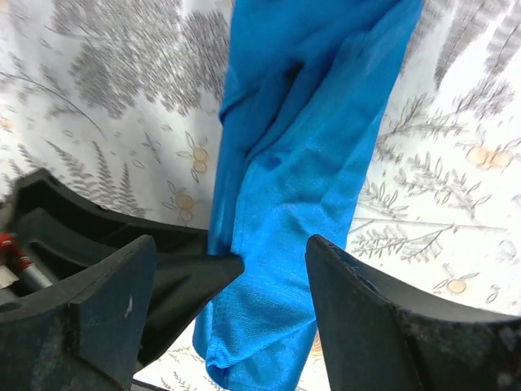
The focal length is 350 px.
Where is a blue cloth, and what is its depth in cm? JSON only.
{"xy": [316, 54], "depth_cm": 16.9}
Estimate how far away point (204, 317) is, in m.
0.235
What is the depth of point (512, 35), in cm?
15.1
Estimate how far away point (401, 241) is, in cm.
20.1
